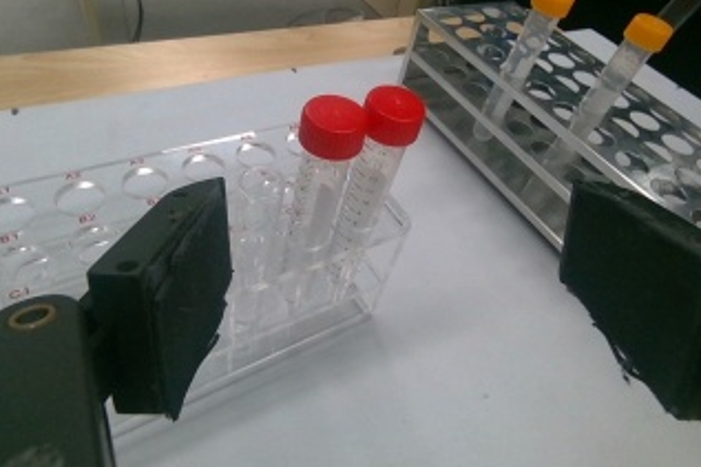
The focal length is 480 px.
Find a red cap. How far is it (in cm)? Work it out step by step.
Pixel: (332, 129)
Endpoints: (299, 127), (363, 127)
Size in the image = 363 − 299 = 64 px
Physical size ≈ 2.0 cm
Depth = focal length × physical size / size in the image = 480 × 2.0 / 64 = 15.0 cm
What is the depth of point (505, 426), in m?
0.221
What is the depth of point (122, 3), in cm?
175.5
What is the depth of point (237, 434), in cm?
19.8
